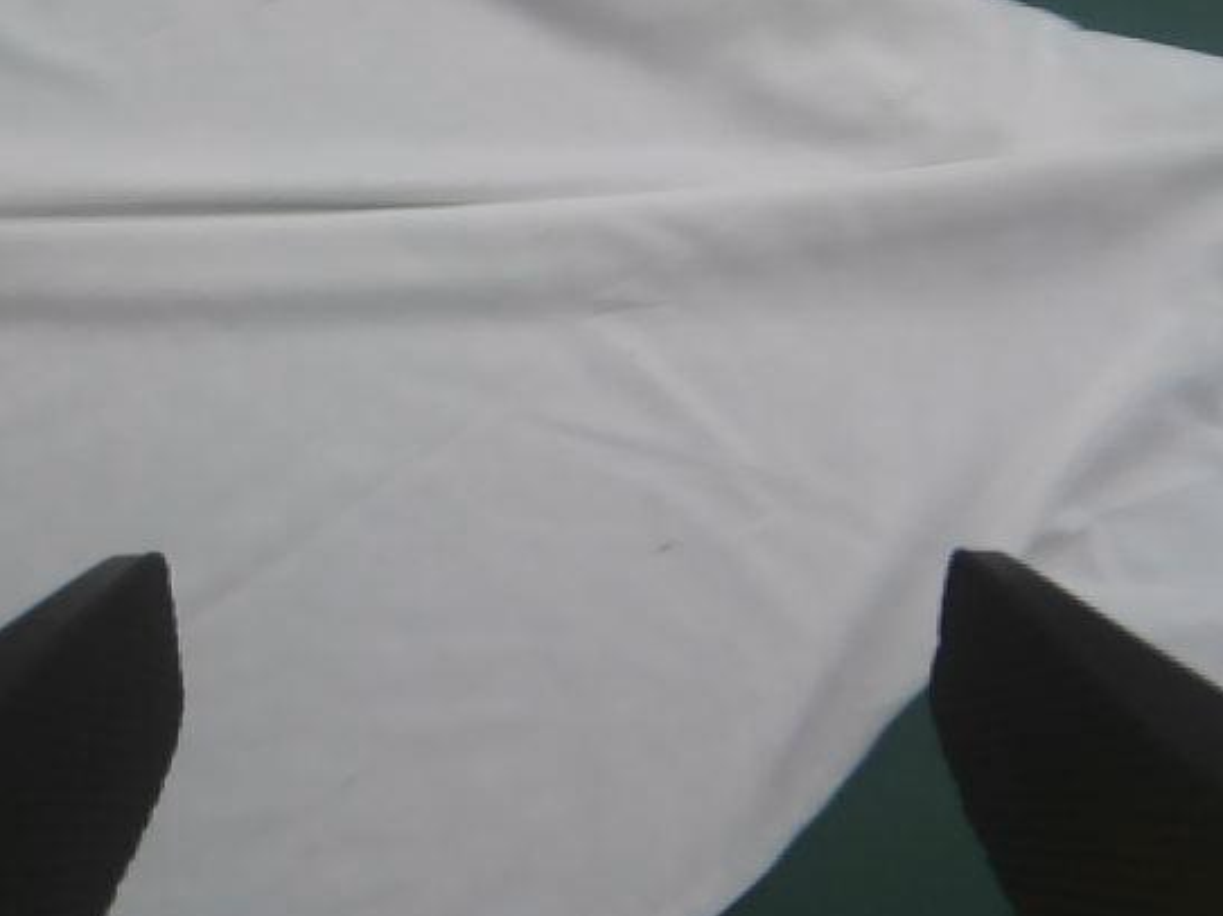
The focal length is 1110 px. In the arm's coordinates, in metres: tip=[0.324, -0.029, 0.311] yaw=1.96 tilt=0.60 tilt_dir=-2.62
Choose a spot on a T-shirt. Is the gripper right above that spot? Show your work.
T-shirt: at (493, 298)
Spot straight below the gripper: (600, 615)
Offset right in the picture ≈ -0.034 m
Offset up in the picture ≈ 0.095 m
Picture right, in the arm's axes = (cos(yaw), sin(yaw)) = (cos(1.96), sin(1.96)) = (-0.379, 0.925)
Picture up, in the arm's axes = (-sin(yaw), cos(yaw)) = (-0.925, -0.379)
Move = offset right × picture right + offset up × picture up = -0.034 × (-0.379, 0.925) + 0.095 × (-0.925, -0.379) = (-0.075, -0.067) m
Target = tip + move = (0.324, -0.029) + (-0.075, -0.067) = (0.249, -0.096) m
Length of the move = √((-0.075)² + (-0.067)²) = 0.101 m
Lined up (within 0.02 m)? 0.101 ≥ 0.02, so no
